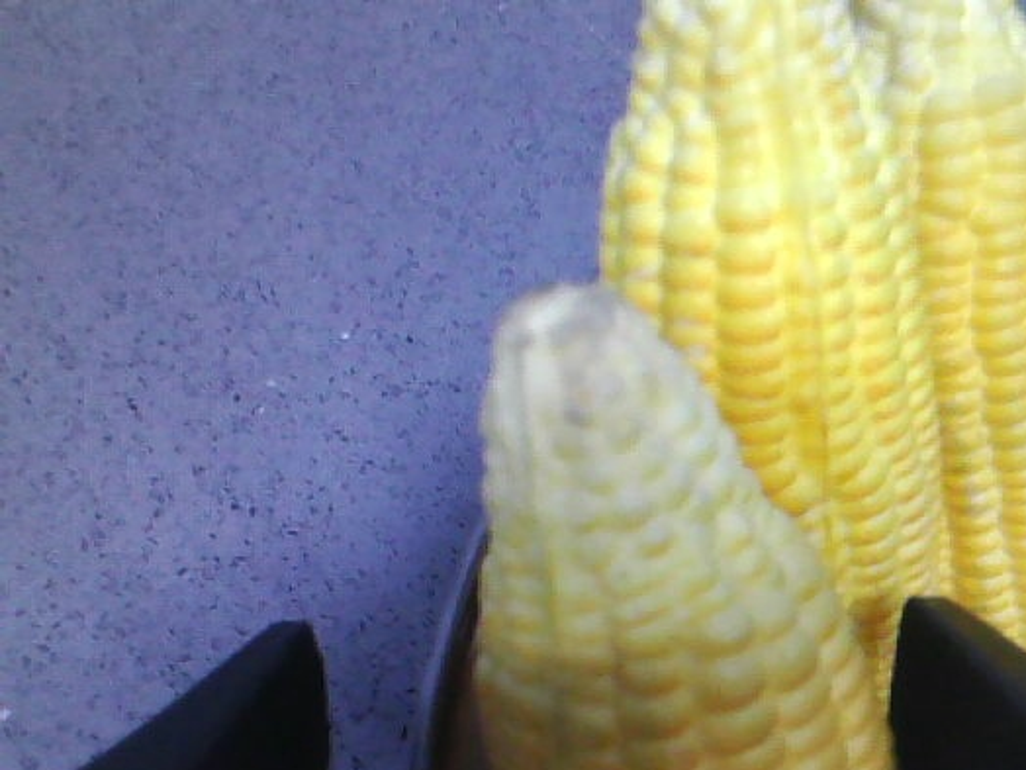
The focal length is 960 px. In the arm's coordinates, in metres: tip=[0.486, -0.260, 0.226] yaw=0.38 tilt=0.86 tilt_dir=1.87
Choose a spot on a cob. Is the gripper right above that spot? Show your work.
Cob: at (686, 729)
Going straight down, the gripper lands at: (605, 669)
Error right in the picture ~ 0.005 m
Error up in the picture ~ -0.012 m
Picture right, in the arm's axes = (cos(yaw), sin(yaw)) = (cos(0.38), sin(0.38)) = (0.929, 0.371)
Picture up, in the arm's axes = (-sin(yaw), cos(yaw)) = (-0.371, 0.929)
Move = error right * picture right + error up * picture up = 0.005 * (0.929, 0.371) + (-0.012) * (-0.371, 0.929) = (0.009, -0.009) m
New position = tip + move = (0.486, -0.260) + (0.009, -0.009) = (0.495, -0.269) m
Distance to move = sqrt(0.009**2 + (-0.009)**2) = 0.013 m
Lined up (within 0.02 m)? 0.013 < 0.02, so yes
